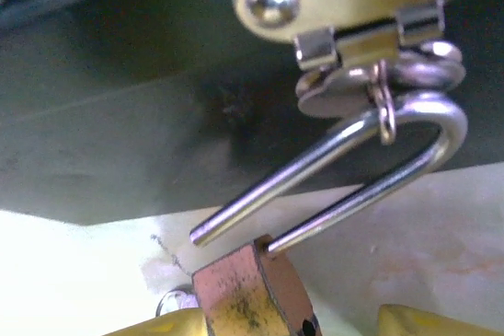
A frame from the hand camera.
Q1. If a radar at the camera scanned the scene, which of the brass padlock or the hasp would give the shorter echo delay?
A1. the hasp

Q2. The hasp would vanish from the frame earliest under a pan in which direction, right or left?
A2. left

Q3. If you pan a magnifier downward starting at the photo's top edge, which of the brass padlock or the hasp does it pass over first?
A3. the hasp

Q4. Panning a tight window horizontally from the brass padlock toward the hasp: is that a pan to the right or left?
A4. right

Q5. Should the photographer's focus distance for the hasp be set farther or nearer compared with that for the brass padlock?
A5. nearer

